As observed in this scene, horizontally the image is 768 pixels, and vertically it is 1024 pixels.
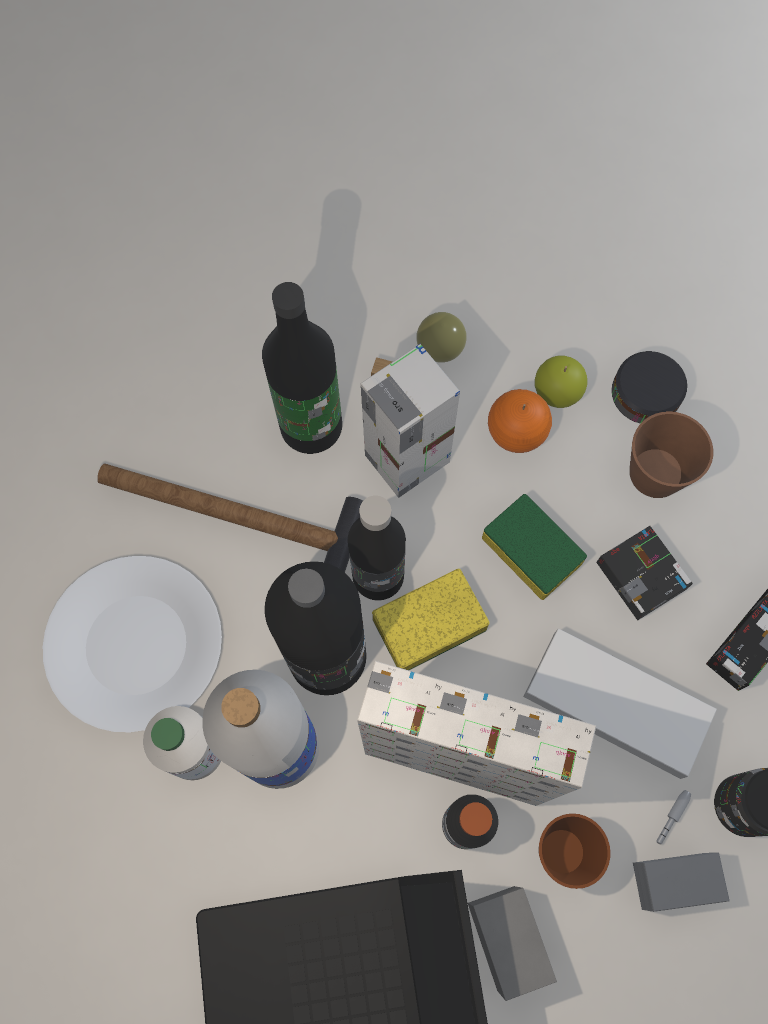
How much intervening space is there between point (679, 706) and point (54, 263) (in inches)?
36.87

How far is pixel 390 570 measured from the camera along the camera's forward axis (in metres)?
1.075

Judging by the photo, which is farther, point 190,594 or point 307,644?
point 190,594

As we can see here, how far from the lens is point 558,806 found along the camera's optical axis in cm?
110.8

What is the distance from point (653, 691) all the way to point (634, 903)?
0.220 metres

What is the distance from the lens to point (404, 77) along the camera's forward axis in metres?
1.420

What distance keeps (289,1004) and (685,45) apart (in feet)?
4.313

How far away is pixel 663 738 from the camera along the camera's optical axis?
3.606 feet

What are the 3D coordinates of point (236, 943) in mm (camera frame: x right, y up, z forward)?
(-151, -441, 1055)

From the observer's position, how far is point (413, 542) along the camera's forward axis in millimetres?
1205

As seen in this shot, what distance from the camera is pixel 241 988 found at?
1042 mm

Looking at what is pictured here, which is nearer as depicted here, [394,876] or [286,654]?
[286,654]

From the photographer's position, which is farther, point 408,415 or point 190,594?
point 190,594

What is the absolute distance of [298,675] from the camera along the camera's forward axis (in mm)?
1069

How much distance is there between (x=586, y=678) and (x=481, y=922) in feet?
0.914

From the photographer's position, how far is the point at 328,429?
119.4 centimetres

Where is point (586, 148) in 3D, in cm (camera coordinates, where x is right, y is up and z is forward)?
(27.1, 48.6, 138.1)
